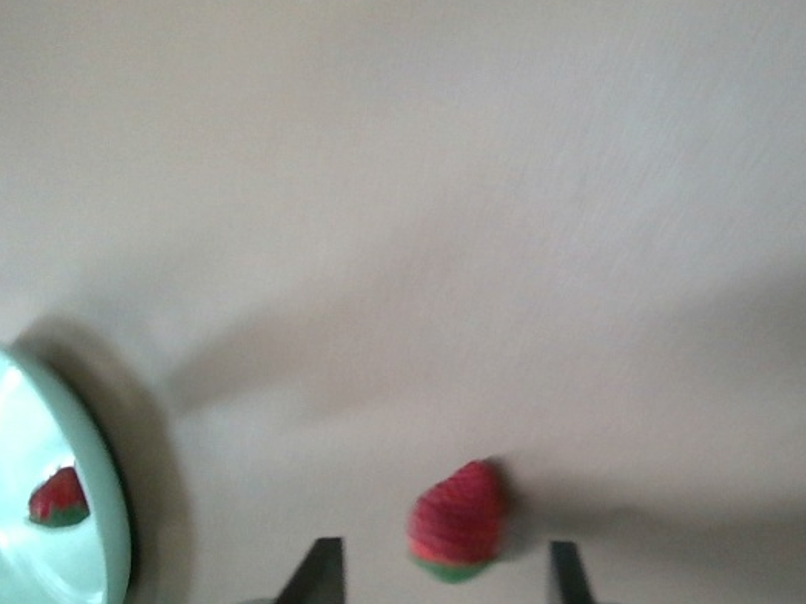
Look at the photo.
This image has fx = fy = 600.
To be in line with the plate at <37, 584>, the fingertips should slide 10.9 inches to the left.
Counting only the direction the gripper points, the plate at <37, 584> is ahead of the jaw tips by 8.2 inches.
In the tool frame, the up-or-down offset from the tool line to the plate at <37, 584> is 4.5 inches down.
